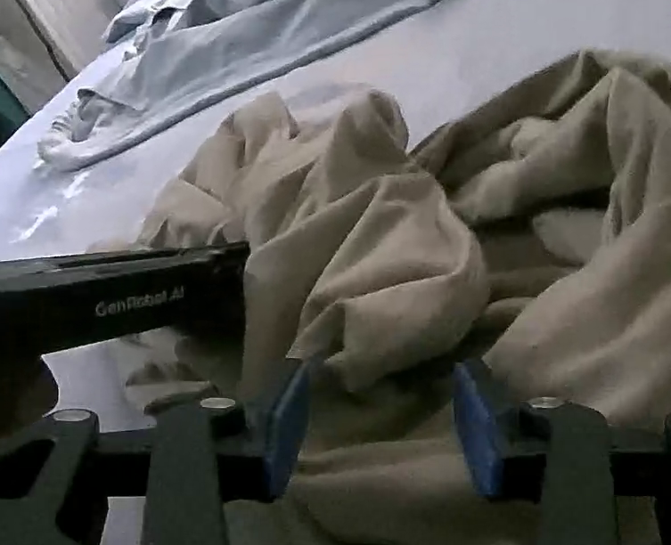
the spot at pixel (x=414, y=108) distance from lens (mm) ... 362
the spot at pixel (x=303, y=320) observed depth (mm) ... 214
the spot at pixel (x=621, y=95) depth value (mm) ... 152
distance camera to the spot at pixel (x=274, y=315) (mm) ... 220
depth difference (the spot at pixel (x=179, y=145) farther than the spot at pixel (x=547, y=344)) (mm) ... 364
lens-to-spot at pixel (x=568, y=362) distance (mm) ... 140
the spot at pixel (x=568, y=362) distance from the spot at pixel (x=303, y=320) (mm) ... 96
